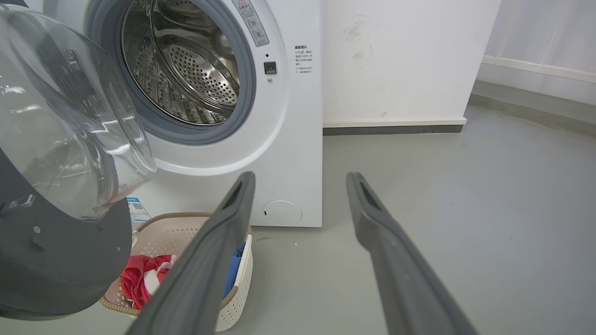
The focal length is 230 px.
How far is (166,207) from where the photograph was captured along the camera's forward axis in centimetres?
67.8

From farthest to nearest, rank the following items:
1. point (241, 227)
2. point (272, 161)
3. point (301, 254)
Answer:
point (301, 254) > point (272, 161) > point (241, 227)

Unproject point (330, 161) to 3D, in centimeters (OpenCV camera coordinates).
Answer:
(13.2, -2.5, 98.8)

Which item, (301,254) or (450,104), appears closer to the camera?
(301,254)

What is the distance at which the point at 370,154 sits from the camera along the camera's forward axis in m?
1.009

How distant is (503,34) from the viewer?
1197mm

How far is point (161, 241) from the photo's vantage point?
605 millimetres

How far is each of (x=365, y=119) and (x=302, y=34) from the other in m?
0.765

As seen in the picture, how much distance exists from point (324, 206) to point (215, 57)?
626 millimetres

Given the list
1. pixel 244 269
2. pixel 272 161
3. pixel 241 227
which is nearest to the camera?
pixel 241 227

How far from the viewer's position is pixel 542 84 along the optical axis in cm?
124.6

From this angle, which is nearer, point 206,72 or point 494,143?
point 206,72

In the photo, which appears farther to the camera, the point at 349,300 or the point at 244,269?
the point at 349,300

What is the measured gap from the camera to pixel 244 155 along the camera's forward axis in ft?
1.841

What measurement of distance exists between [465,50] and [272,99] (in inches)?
34.71

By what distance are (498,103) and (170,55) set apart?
1.595m

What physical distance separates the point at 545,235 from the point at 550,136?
0.677 m

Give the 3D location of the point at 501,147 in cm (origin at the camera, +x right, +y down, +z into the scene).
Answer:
(86.9, -8.4, 98.4)

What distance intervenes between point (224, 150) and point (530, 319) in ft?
2.574

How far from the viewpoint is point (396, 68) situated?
3.109 feet

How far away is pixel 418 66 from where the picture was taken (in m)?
0.939

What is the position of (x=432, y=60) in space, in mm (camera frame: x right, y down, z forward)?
(531, -428, 922)

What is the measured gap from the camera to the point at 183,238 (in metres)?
0.628
